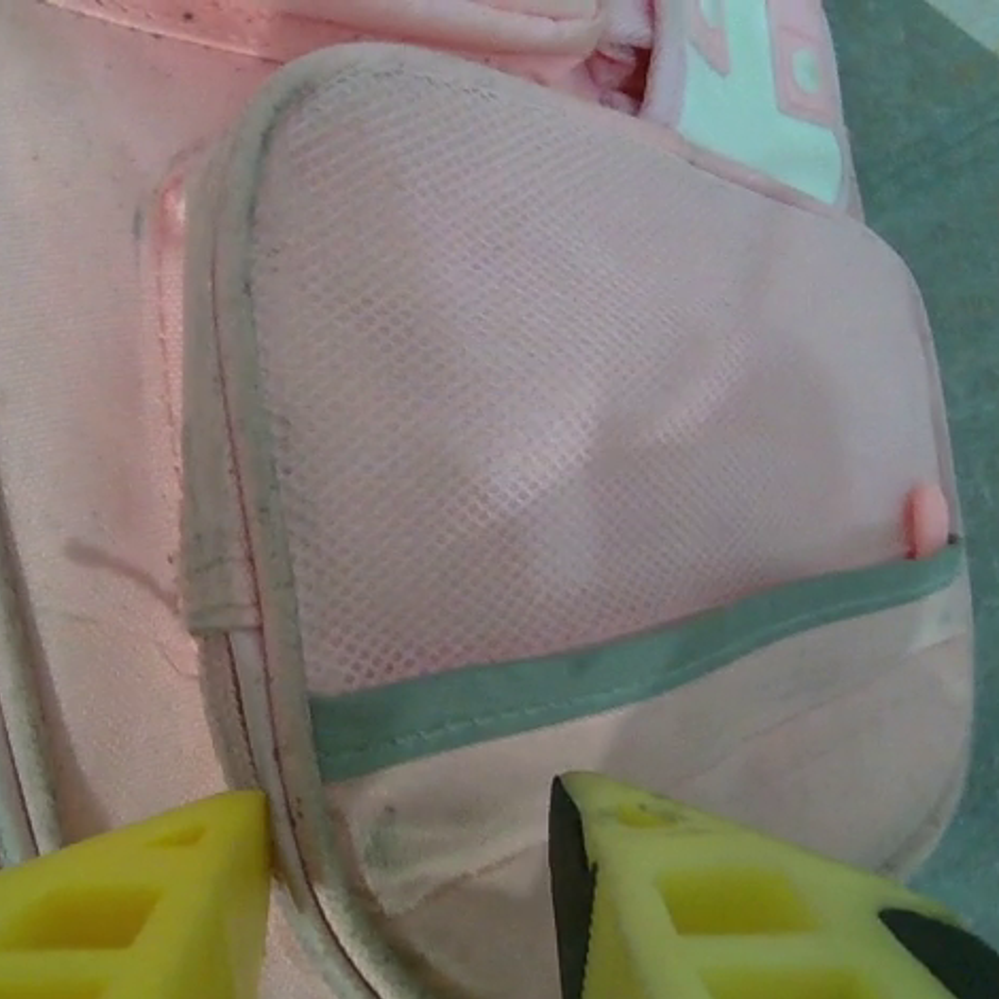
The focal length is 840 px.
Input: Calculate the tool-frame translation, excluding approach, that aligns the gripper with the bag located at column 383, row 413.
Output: It's 0.5 cm to the left and 3.7 cm up in the gripper's frame.
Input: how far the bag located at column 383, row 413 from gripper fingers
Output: It's 4.9 cm.
